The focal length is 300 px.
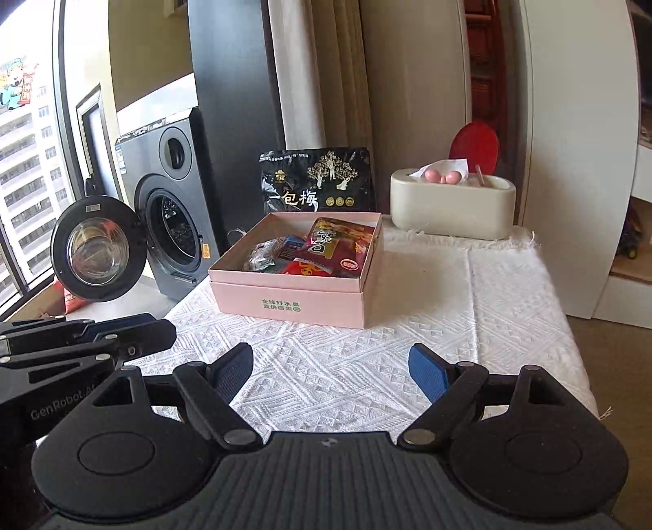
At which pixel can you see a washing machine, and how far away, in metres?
[171,220], 1.236 metres

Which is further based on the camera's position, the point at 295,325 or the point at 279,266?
the point at 279,266

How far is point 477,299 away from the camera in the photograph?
0.36 metres

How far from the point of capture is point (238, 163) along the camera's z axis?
0.78m

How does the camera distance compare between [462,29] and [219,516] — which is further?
[462,29]

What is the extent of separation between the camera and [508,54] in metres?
0.81

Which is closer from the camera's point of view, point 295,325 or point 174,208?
point 295,325

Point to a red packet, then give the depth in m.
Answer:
(334, 249), 0.393 m

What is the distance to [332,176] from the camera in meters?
0.56

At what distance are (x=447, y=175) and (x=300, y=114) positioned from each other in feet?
1.10

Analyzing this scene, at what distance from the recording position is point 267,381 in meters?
0.29

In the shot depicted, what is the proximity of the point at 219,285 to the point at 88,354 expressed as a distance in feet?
0.90

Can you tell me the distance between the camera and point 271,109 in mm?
622

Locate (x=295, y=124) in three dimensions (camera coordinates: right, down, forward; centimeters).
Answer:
(-7.7, -33.3, 60.9)

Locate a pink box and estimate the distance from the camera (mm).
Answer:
[291,302], 348 mm

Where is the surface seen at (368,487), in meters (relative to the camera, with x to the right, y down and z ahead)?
(0.006, 0.035, 0.042)

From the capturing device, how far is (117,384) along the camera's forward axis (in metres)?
0.07

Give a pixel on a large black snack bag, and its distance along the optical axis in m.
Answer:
(318, 182), 0.577 m

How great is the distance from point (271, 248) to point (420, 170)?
319 mm

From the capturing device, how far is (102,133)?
1.11 m

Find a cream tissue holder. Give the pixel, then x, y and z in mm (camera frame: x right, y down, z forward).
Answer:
[450, 204], at (208, -123, 488)

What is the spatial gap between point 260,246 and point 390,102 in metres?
0.66
